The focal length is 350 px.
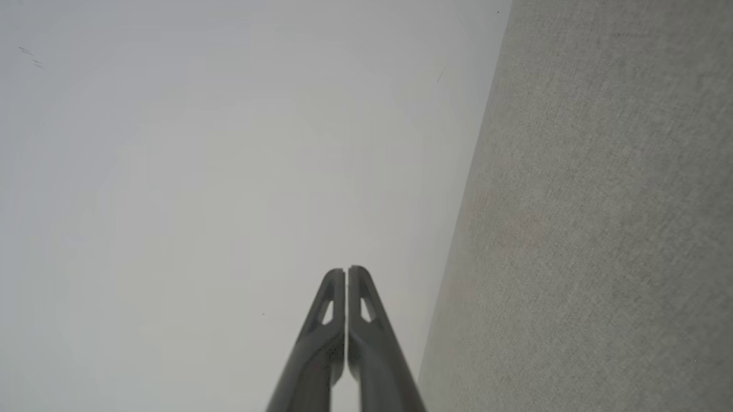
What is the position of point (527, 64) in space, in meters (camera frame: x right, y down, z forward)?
(0.132, -0.117, 0.297)

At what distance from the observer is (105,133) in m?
0.44

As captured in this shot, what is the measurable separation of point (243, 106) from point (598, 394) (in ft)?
1.49

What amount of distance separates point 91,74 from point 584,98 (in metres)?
0.53

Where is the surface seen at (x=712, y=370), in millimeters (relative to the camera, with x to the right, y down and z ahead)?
(137, 65, 137)

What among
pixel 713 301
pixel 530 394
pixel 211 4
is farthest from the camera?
pixel 211 4

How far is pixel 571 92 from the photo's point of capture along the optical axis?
233mm

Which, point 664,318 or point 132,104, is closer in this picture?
point 664,318

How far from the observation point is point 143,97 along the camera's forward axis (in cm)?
42.8

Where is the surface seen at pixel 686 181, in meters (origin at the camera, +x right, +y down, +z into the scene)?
(0.135, -0.011, 0.152)

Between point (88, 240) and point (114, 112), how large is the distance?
0.21 metres

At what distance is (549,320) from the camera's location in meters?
0.24

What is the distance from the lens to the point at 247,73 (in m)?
0.44

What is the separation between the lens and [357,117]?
470 millimetres

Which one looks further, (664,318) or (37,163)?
(37,163)

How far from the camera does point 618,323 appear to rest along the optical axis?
0.18 m

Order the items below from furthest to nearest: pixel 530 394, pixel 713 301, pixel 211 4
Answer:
1. pixel 211 4
2. pixel 530 394
3. pixel 713 301

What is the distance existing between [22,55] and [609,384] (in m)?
0.67

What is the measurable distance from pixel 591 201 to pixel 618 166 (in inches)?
1.03

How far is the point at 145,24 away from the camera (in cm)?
40.4

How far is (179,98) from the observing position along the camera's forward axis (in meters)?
0.43

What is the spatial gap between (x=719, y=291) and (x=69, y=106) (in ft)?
2.03
